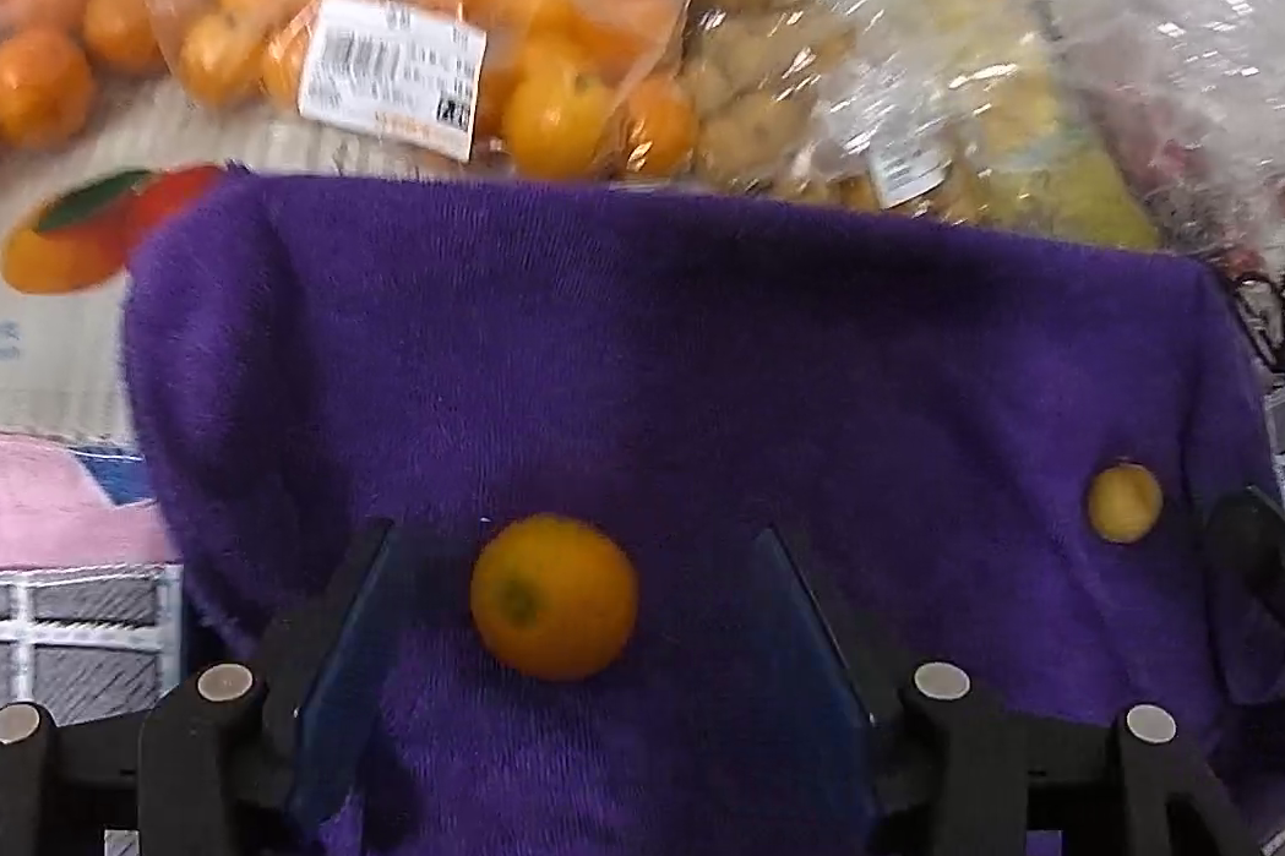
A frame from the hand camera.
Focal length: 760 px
In a horizontally flipped copy of this photo, is the orange at (554,599) to the right or left of the yellow fruit at (1123,501)?
=> Right
Relative to the yellow fruit at (1123,501), is steering to the left a move away from or toward it?
=> Away from
